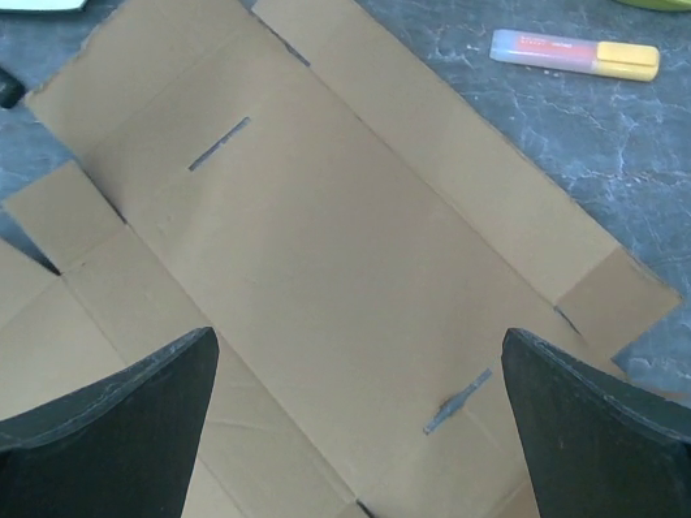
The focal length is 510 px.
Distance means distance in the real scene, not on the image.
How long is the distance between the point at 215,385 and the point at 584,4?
15.28 inches

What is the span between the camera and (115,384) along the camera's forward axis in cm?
10.2

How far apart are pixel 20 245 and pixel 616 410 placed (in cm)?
42.9

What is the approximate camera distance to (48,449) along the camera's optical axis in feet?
0.237

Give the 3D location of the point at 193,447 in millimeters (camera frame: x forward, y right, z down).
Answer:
(131, -39, 48)

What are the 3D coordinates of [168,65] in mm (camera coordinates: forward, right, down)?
(407, -139, -152)

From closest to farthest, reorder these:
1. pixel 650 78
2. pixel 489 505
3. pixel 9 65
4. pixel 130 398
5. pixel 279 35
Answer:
1. pixel 130 398
2. pixel 489 505
3. pixel 650 78
4. pixel 279 35
5. pixel 9 65

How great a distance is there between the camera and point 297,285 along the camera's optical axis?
1.173 feet

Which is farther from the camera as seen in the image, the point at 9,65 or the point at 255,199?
the point at 9,65

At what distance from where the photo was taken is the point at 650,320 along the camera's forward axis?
1.047ft

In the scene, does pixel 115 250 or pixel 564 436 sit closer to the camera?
pixel 564 436

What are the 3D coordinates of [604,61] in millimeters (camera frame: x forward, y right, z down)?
(352, 183, -139)

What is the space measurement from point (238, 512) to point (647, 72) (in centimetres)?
40.7

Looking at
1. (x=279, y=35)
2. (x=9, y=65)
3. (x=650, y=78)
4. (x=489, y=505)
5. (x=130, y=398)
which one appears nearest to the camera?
(x=130, y=398)

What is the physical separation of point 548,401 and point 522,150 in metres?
0.285

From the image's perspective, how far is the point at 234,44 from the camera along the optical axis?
40.5 cm

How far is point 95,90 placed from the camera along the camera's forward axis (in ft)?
1.330

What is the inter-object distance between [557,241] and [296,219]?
182mm

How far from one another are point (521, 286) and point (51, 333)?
333 mm

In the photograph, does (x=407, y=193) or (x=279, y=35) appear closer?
(x=407, y=193)

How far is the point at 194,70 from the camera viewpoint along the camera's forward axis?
404 mm

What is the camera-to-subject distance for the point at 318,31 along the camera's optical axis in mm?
391

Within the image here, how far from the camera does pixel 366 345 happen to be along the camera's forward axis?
0.342 m
